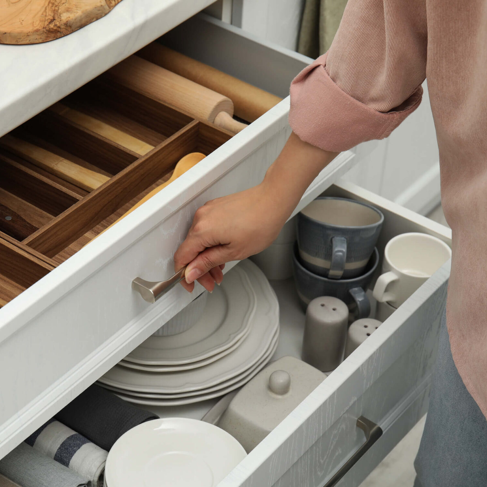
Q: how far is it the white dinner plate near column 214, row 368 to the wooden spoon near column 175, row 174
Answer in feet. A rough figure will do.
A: about 1 ft
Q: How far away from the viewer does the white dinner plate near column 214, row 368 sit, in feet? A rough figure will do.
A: about 6 ft
